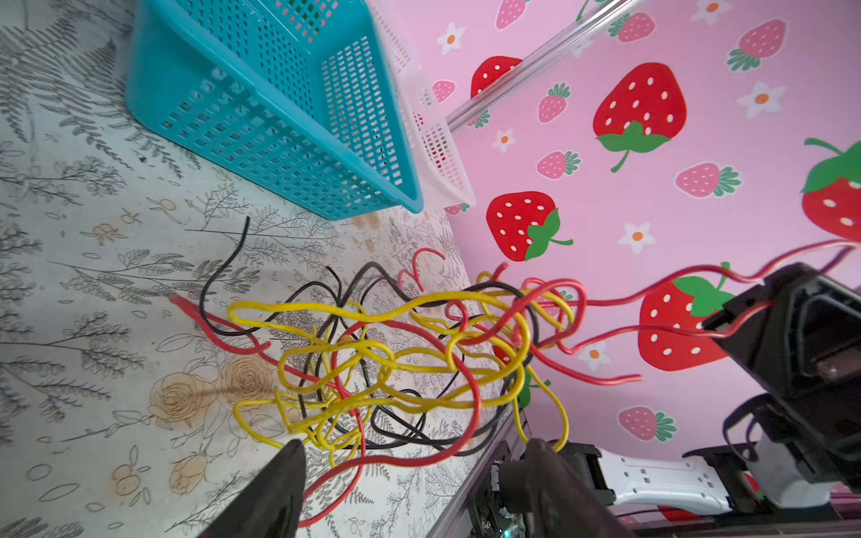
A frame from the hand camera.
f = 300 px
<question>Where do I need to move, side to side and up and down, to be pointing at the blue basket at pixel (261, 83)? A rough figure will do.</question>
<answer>86mm to the left; 106mm up.</answer>
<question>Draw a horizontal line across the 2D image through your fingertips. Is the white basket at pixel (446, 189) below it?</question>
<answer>No.</answer>
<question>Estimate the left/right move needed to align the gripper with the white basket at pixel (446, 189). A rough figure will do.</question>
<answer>52mm to the right.</answer>
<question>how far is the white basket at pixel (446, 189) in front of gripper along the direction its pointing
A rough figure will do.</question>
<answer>433mm.</answer>
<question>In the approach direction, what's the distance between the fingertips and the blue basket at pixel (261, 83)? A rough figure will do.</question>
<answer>140mm.</answer>
